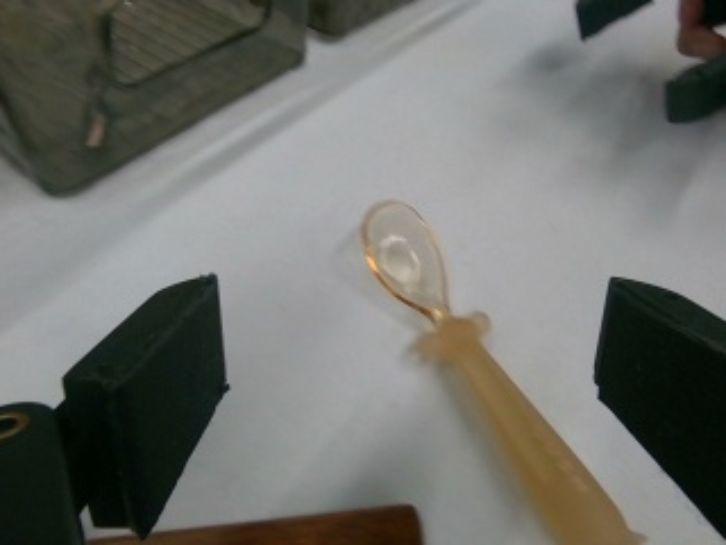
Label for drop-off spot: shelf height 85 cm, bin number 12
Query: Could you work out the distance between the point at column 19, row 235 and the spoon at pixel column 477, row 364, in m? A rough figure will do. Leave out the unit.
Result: 0.17
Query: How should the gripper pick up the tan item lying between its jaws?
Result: Close the jaws gently around the thick handle and avoid pressing on the thin, clear end.
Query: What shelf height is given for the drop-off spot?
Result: 85 cm
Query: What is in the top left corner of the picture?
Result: It is a dark, see-through container with a greenish-grey tint.
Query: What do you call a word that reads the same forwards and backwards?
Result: A word that reads the same in both directions is called a palindrome.
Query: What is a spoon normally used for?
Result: Scooping and eating food
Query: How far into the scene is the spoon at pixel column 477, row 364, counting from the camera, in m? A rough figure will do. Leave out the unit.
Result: 0.16
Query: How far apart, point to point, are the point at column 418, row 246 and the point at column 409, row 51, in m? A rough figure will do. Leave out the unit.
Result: 0.15
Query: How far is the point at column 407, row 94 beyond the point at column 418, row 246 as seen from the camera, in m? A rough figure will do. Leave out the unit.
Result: 0.07
